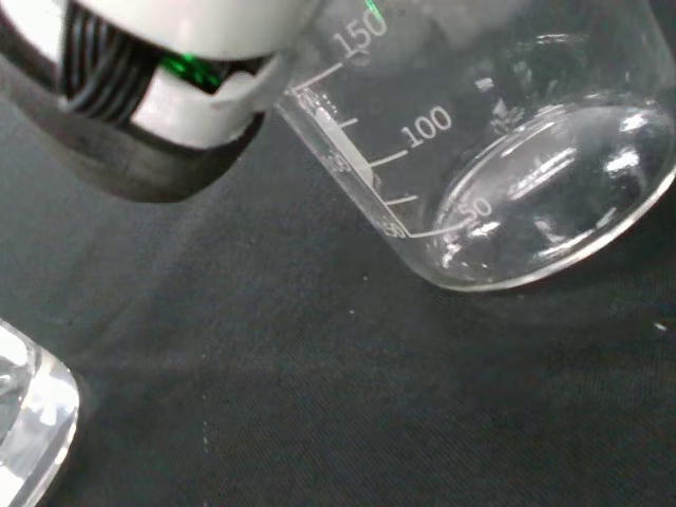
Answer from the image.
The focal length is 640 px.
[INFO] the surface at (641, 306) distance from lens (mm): 119
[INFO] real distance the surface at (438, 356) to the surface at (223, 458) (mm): 55
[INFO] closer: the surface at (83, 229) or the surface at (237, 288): surface at (237, 288)
